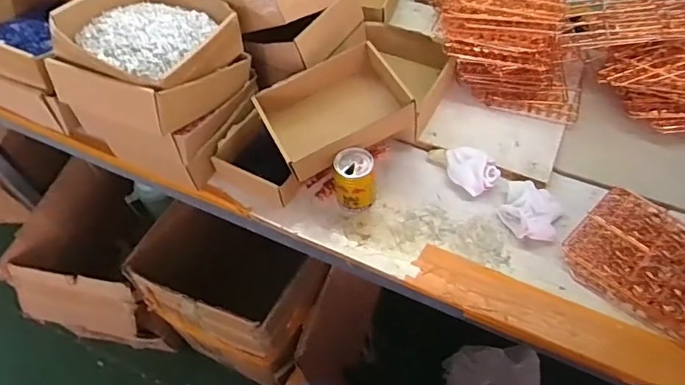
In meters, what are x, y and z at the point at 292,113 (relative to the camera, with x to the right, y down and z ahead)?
(-0.078, -0.125, 0.769)

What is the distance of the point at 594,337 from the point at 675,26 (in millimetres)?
507

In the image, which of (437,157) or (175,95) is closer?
(175,95)

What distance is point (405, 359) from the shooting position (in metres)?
1.18

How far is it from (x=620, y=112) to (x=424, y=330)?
680mm

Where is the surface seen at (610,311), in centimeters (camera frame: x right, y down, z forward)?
(36.4, 16.2, 62.4)

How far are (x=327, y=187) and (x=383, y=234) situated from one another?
122mm

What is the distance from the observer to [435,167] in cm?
78.2

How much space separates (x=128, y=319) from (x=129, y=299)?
0.148 feet

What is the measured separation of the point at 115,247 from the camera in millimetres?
1285

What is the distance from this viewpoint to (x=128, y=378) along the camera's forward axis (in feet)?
4.08

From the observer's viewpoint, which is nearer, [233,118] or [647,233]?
[647,233]

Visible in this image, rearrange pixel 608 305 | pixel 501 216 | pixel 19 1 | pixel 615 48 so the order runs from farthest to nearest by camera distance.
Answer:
pixel 19 1
pixel 615 48
pixel 501 216
pixel 608 305

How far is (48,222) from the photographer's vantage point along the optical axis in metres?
1.15

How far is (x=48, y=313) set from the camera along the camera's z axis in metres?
1.13

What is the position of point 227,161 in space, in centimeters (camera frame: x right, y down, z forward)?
(-18.2, -4.9, 77.8)

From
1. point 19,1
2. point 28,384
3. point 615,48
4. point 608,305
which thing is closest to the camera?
point 608,305

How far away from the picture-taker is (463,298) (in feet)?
2.13

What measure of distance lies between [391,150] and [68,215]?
83.5cm

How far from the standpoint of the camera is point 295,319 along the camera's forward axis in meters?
0.96

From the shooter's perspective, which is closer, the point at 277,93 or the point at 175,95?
the point at 175,95

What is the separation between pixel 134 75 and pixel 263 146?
0.20 meters

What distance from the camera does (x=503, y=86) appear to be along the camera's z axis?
2.713 feet
